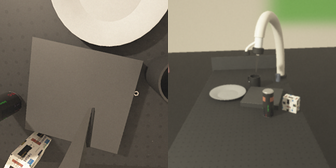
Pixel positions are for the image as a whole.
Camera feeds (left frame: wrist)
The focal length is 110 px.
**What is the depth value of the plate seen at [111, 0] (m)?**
Roughly 0.20m from the viewpoint.

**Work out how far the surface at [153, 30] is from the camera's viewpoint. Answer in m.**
The camera is 0.19m from the surface at [153, 30].

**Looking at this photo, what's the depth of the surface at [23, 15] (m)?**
The surface at [23, 15] sits about 0.26m away.

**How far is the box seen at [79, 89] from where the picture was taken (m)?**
0.23m.

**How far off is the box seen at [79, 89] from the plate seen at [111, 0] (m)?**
Straight line: 0.18m.

